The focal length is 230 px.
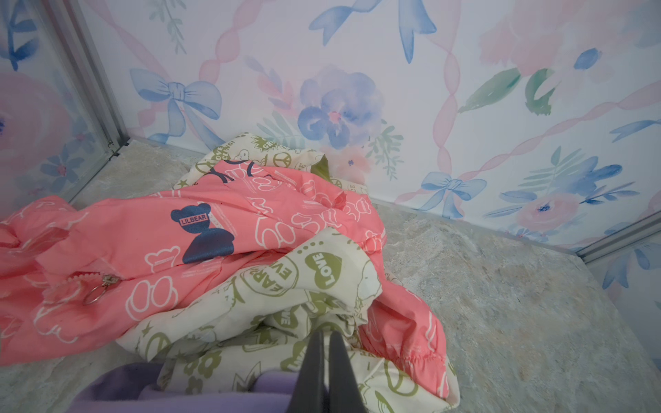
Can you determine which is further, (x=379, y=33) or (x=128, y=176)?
(x=128, y=176)

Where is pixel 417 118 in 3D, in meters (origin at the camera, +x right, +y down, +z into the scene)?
(0.162, -0.154, 0.411)

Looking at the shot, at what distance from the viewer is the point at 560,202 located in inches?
21.39

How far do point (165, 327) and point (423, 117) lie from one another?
449mm

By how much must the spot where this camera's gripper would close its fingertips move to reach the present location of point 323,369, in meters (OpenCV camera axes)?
(0.000, -0.003, -0.020)

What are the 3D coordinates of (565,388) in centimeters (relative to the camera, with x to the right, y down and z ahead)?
(40.2, 27.7, 38.6)

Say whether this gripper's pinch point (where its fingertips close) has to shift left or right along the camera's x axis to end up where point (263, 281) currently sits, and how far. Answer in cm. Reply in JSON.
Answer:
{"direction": "left", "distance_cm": 4.5}

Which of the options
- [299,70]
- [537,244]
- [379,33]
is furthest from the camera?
[537,244]

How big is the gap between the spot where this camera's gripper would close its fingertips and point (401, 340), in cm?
17.0

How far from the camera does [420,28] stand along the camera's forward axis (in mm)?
321

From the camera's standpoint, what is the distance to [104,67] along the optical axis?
1.204ft

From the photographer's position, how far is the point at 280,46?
0.340m

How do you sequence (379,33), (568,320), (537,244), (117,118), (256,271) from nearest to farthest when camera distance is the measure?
(256,271), (379,33), (117,118), (568,320), (537,244)

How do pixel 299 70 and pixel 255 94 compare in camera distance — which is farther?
pixel 255 94

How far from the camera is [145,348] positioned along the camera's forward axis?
18.4 centimetres

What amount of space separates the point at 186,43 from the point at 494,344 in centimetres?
66.7

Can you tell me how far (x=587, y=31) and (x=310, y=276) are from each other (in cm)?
48.5

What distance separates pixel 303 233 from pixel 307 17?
0.908ft

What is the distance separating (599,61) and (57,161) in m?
0.833

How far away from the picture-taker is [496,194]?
53.4cm

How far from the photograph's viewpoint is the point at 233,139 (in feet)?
1.312

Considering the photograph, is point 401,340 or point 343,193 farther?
point 343,193

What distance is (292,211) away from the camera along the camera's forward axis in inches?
10.98

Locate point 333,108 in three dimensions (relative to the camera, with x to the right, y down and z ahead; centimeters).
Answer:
(1.3, -16.8, 40.3)

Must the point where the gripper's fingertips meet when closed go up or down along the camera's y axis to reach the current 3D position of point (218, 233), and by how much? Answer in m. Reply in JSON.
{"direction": "up", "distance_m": 0.030}

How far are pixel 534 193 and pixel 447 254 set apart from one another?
0.836 feet

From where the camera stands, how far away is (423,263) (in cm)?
45.6
